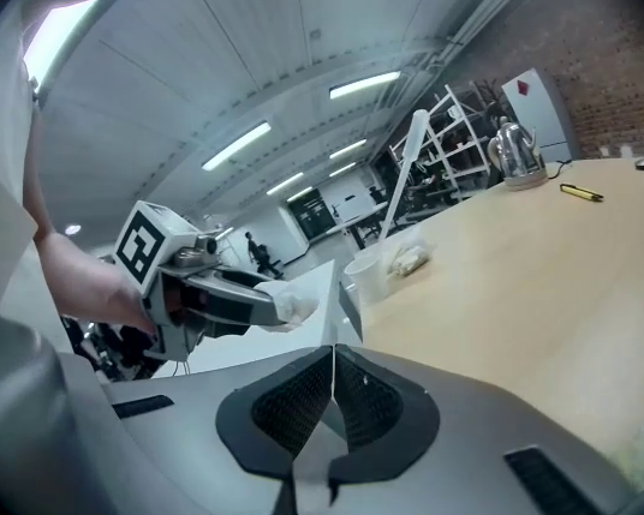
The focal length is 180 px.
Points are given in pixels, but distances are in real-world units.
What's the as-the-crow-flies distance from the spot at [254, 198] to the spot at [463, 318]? 5.71 m
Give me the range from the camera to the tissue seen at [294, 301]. 0.16 m
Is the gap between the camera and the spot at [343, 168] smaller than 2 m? No
